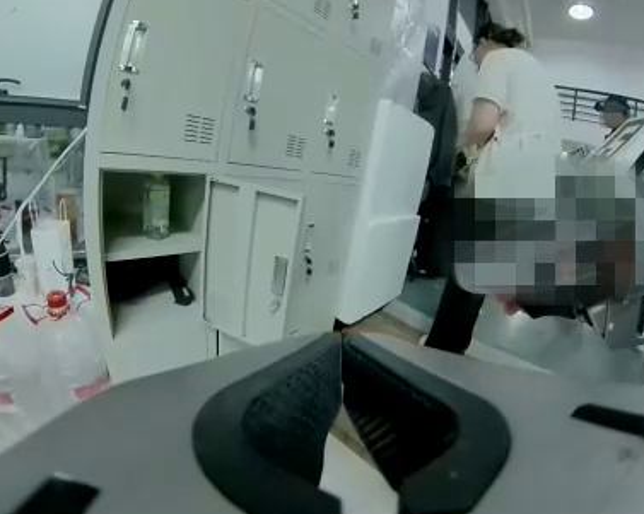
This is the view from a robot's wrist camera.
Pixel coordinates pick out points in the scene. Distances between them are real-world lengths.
Can you measure the spot at pixel (426, 164) to the spot at pixel (402, 308)?
approx. 88.0 cm
Which lies at the greater depth: the spot at pixel (402, 308) or the spot at pixel (134, 221)?
the spot at pixel (402, 308)
Now determine: the spot at pixel (149, 207) or the spot at pixel (426, 164), which is farther from the camera?
the spot at pixel (426, 164)
